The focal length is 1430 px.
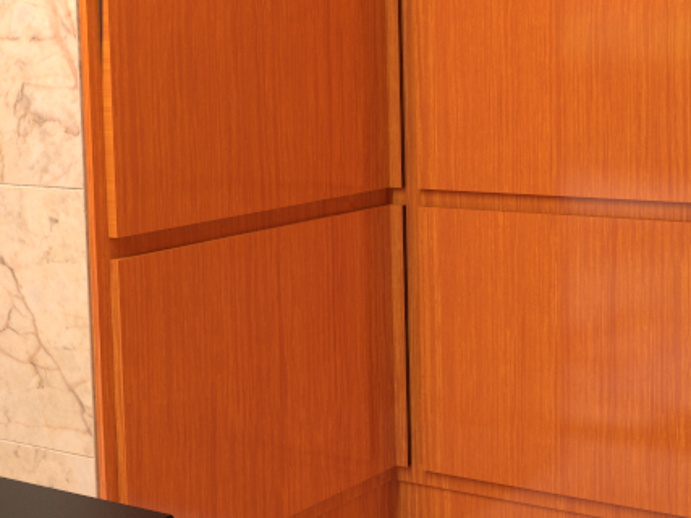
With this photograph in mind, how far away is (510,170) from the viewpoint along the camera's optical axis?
12.4ft

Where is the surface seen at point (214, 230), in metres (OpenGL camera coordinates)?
(-0.31, 0.07, -3.47)

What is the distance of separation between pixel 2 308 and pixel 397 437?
129cm

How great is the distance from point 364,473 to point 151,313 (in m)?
1.01

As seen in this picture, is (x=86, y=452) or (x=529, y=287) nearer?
(x=86, y=452)

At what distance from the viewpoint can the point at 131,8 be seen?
3145mm

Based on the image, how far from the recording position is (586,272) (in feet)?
12.2

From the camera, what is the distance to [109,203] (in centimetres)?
317

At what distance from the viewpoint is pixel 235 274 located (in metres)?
3.50

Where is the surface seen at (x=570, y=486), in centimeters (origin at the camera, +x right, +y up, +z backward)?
(60, -60, -383)

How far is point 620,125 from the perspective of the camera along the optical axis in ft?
11.8

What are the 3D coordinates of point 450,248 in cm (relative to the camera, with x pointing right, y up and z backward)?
(29, 3, -393)

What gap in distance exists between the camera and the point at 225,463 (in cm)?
353

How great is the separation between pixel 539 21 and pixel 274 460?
1.31 metres

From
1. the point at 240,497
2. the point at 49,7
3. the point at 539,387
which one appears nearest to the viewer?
the point at 49,7

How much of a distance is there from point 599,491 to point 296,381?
84 centimetres

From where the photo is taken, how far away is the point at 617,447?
3.72 metres

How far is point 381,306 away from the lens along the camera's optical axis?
4.03 metres

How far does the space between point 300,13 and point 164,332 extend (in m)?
0.90

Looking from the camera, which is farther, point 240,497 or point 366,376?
point 366,376

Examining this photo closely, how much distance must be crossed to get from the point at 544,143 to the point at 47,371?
4.53 ft

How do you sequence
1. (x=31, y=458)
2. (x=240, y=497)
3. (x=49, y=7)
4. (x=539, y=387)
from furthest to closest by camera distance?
(x=539, y=387) > (x=240, y=497) > (x=31, y=458) > (x=49, y=7)

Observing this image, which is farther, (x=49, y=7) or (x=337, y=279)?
(x=337, y=279)
